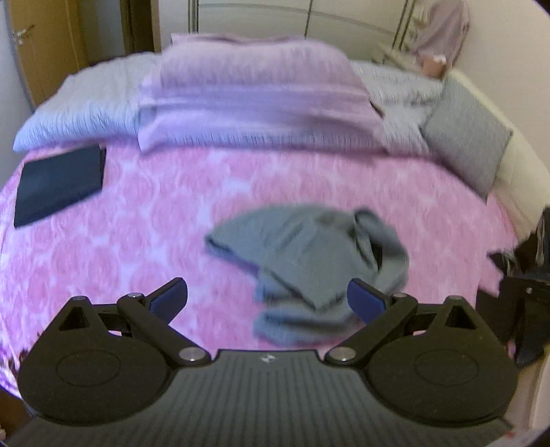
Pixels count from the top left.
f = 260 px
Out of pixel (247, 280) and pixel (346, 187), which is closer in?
pixel (247, 280)
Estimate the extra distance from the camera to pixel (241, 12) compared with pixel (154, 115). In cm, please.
~75.8 cm
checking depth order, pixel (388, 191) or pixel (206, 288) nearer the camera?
pixel (206, 288)
